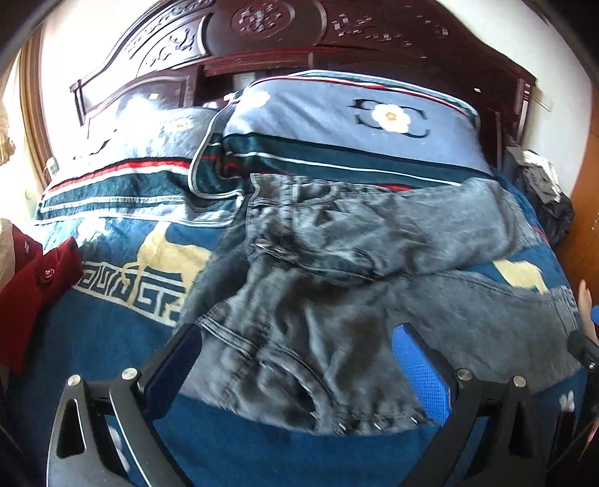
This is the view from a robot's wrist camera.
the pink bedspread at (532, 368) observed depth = Can't see any pink bedspread
point (435, 241) distance from viewpoint = 0.304 m
point (176, 280) depth from viewpoint = 0.262 m
